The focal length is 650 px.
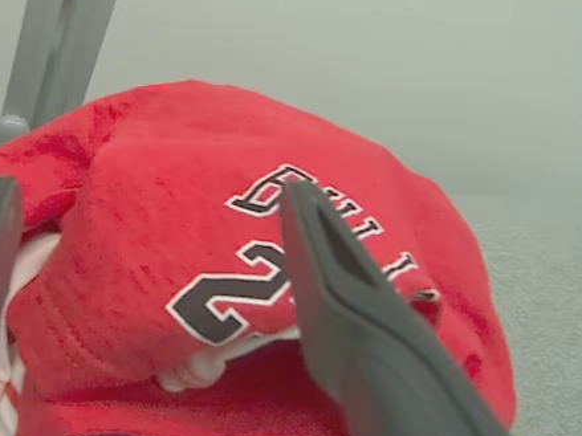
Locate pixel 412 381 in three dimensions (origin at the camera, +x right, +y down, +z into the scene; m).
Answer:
(0.013, 0.017, 0.078)

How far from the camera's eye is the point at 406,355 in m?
0.080

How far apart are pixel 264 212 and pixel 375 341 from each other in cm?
8.9

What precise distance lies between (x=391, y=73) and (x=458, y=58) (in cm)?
8.9

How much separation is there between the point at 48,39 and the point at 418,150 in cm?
51.5

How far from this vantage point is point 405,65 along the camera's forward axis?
778 millimetres

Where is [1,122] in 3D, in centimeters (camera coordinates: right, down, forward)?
(-26.9, -8.8, 56.9)

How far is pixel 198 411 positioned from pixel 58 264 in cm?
5.2

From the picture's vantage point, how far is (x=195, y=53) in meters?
0.636

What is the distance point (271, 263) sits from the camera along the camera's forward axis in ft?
0.526

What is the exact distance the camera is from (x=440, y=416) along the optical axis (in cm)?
7.4

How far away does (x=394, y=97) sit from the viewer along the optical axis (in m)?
0.808

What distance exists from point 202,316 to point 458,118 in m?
0.781

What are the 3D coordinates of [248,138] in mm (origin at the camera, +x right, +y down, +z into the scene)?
(-12, -23, 192)

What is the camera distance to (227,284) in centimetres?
15.5

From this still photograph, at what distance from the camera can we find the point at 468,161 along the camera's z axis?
0.959 metres

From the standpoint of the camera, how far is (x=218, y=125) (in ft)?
0.670
